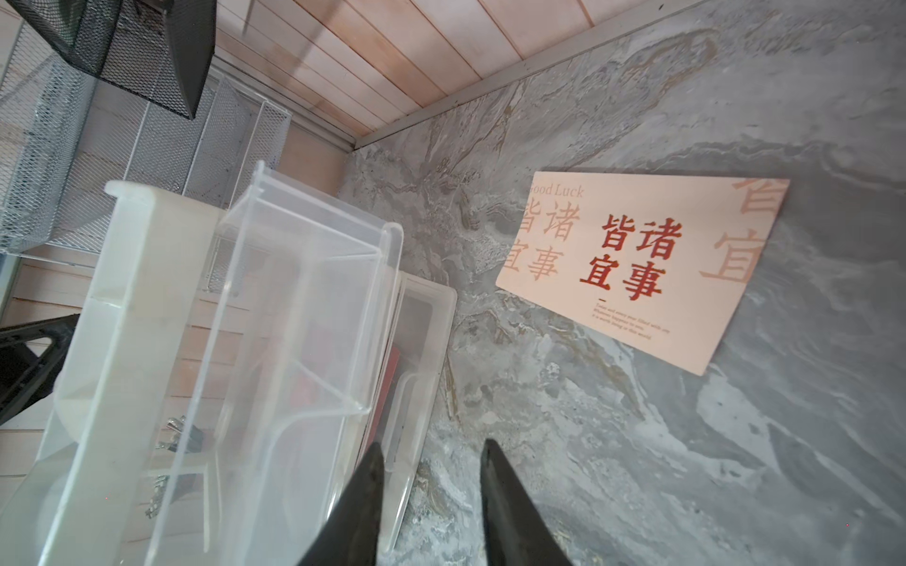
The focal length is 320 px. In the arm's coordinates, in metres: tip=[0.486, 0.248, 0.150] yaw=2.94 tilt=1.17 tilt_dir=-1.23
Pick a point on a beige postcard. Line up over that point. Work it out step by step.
Beige postcard: at (637, 264)
Spot straight below the gripper: (437, 459)
Offset right in the image ≈ 0.031 m
Offset up in the image ≈ 0.094 m
Image right, in the arm's axes = (cos(yaw), sin(yaw)) = (cos(2.94), sin(2.94)) = (-0.980, 0.200)
Image up, in the arm's axes = (-sin(yaw), cos(yaw)) = (-0.200, -0.980)
Move = offset right * image right + offset up * image up = 0.031 * (-0.980, 0.200) + 0.094 * (-0.200, -0.980) = (-0.049, -0.086) m
Target = tip + move = (0.486, 0.248) + (-0.049, -0.086) = (0.437, 0.162) m
Distance to move = sqrt((-0.049)^2 + (-0.086)^2) = 0.099 m
Lined up already (within 0.02 m)? 0.099 >= 0.02, so no
